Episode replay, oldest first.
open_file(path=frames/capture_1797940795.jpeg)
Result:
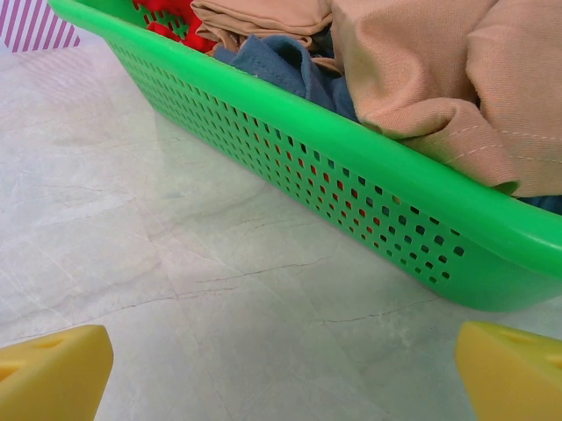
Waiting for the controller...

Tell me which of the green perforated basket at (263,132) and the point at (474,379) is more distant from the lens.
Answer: The green perforated basket at (263,132)
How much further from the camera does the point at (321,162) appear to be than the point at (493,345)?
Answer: 2.6in
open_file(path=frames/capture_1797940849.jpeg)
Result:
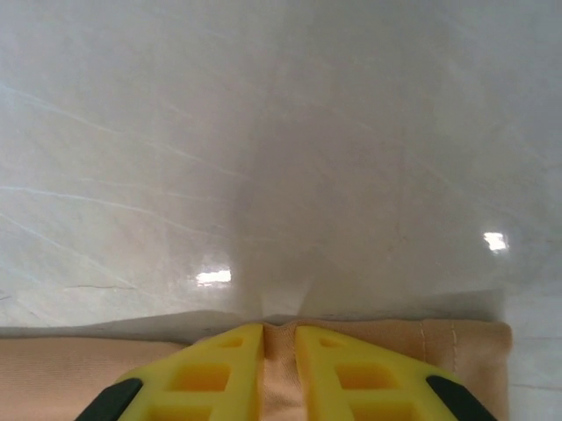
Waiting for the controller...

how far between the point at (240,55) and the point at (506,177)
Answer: 2.1in
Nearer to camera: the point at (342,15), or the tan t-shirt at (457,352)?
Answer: The point at (342,15)
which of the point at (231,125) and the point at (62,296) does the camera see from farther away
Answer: The point at (62,296)
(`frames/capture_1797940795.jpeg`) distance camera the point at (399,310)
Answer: 6.5in
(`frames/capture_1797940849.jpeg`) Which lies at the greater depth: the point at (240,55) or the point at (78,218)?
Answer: The point at (78,218)
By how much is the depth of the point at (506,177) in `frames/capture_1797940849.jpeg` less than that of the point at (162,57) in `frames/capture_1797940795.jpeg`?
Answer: 3.4in
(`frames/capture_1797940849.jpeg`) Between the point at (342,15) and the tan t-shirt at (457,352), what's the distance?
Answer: 2.9in
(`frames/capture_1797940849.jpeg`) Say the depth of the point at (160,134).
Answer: 2.9in
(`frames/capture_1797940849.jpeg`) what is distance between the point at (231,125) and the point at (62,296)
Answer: 3.1in
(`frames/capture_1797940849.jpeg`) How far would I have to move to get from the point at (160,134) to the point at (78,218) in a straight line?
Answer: 1.4in
